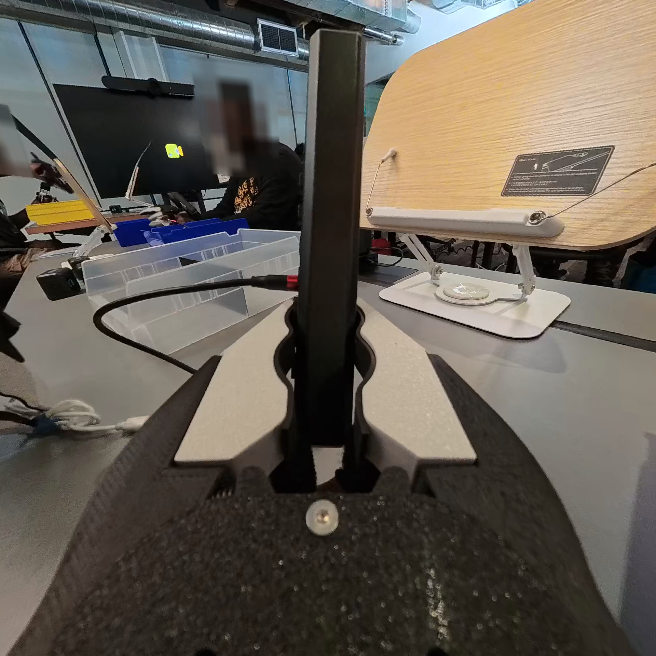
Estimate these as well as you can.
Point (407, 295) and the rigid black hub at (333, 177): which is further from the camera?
Point (407, 295).
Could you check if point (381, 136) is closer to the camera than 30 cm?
No.
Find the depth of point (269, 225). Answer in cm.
123.2 cm.
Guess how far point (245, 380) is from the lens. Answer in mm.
84 mm.
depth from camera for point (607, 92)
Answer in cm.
22.5 cm.
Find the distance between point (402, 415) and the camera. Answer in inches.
2.9 in.
